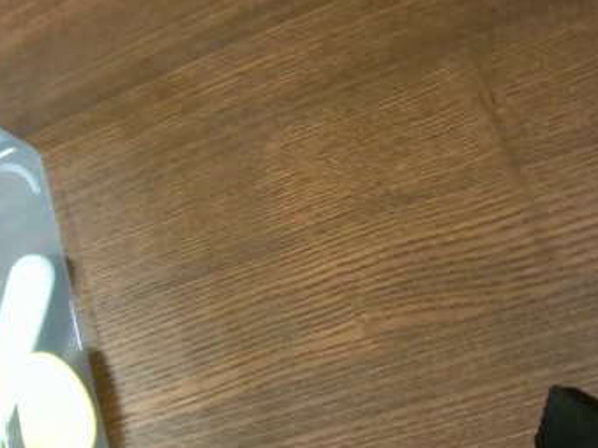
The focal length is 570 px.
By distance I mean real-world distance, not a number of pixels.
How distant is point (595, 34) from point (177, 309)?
20.2cm

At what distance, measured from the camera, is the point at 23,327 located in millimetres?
242

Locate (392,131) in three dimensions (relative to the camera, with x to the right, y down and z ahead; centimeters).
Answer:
(3.8, -3.8, 23.9)

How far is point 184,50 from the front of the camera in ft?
0.881

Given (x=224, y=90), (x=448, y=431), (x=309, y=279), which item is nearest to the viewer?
(x=448, y=431)

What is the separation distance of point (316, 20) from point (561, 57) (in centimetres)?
10.3

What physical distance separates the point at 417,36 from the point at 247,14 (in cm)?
7.9

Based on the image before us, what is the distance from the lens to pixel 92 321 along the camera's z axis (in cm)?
25.1

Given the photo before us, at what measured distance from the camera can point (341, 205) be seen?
0.778 ft

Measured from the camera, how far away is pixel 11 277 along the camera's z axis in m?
0.249

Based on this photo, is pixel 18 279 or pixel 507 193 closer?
pixel 507 193

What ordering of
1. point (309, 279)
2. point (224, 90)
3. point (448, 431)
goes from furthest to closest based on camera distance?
point (224, 90) > point (309, 279) > point (448, 431)

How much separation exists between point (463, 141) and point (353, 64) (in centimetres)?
5.8

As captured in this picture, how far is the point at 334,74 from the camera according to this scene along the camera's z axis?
249 mm

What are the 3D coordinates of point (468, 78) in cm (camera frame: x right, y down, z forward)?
(6.9, -6.0, 23.6)

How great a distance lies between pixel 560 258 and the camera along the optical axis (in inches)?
8.50

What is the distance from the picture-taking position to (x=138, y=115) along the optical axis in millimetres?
267

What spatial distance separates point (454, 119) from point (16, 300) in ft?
0.663

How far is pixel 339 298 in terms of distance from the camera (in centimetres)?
23.0

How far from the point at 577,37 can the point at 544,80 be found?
22 millimetres

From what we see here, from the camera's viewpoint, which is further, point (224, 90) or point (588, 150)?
point (224, 90)

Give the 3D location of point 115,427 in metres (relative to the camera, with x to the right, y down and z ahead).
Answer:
(-0.078, 0.086, 0.240)

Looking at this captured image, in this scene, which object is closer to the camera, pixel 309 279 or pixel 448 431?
pixel 448 431
